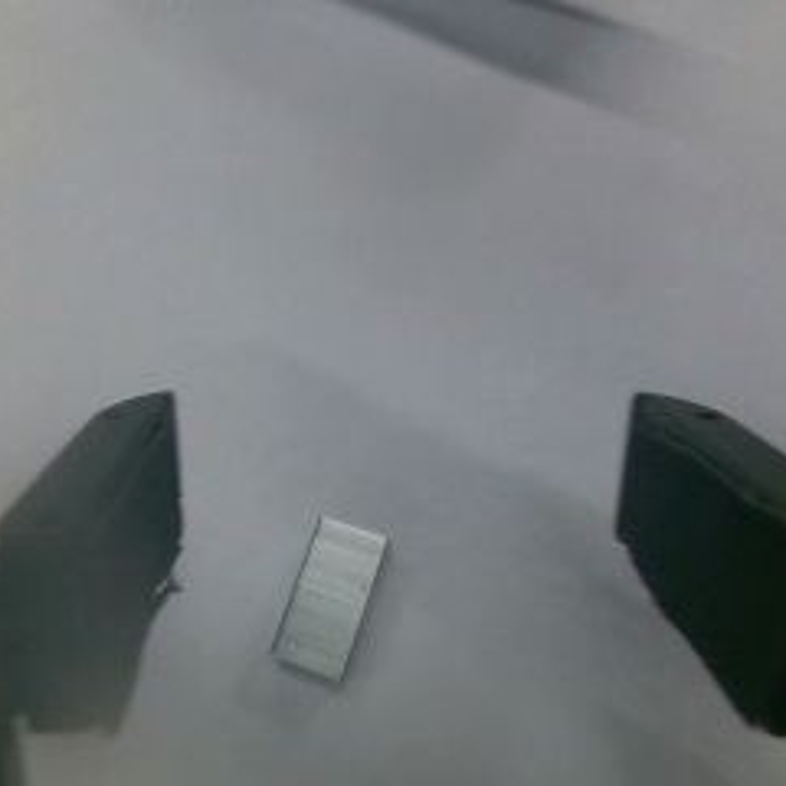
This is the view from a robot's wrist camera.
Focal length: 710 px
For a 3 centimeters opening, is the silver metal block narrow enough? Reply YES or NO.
YES

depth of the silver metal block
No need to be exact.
Somewhere near 12 centimeters.

